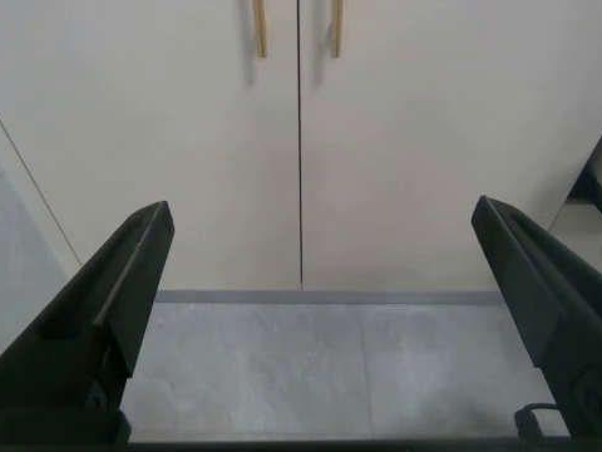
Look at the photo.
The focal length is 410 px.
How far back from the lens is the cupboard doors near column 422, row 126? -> 0.54 m
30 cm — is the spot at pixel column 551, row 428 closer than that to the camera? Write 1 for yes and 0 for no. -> 0
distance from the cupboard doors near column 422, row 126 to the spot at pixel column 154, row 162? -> 0.38 m
